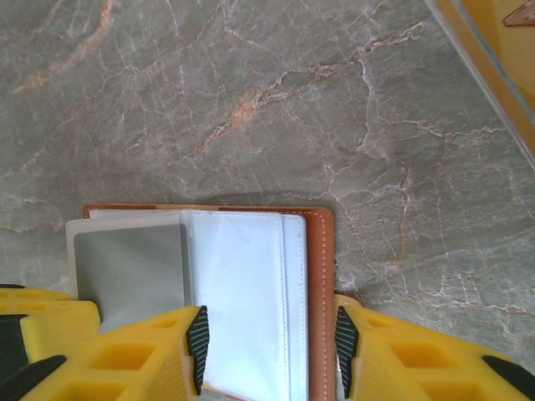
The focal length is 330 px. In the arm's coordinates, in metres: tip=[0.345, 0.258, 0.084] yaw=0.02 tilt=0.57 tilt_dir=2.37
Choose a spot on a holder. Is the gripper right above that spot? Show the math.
Holder: pixel (322, 276)
Spot straight below the gripper: (326, 267)
Error right in the image ≈ -0.002 m
Error up in the image ≈ -0.004 m
Image right, in the arm's axes = (cos(yaw), sin(yaw)) = (cos(0.02), sin(0.02)) = (1.000, 0.020)
Image up, in the arm's axes = (-sin(yaw), cos(yaw)) = (-0.020, 1.000)
Move = error right × image right + error up × image up = -0.002 × (1.000, 0.020) + (-0.004) × (-0.020, 1.000) = (-0.002, -0.004) m
Target = tip + move = (0.345, 0.258) + (-0.002, -0.004) = (0.343, 0.254) m
Length of the move = √((-0.002)² + (-0.004)²) = 0.004 m
Lined up (within 0.02 m)? 0.004 < 0.02, so yes
